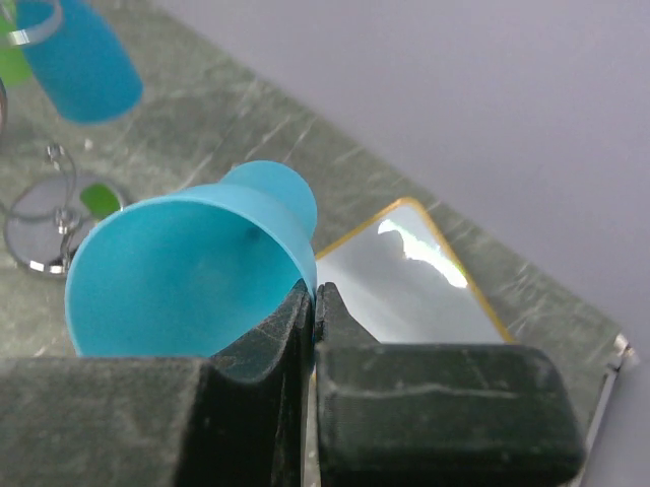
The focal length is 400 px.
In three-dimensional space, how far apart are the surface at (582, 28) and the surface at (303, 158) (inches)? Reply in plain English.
The straight-line distance between the surface at (582, 28) and the surface at (303, 158) is 15.0 inches.
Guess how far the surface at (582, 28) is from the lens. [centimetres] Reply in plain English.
The estimated depth of the surface at (582, 28) from the camera is 34.5 centimetres.
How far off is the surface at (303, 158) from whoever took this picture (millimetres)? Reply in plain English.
Looking through the camera, the surface at (303, 158) is about 614 millimetres away.
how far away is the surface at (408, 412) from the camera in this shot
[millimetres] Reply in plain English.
The distance between the lens and the surface at (408, 412) is 32 millimetres.
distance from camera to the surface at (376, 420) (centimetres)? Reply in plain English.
Measured from the camera, the surface at (376, 420) is 3.1 centimetres away.
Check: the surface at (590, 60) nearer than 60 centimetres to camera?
yes
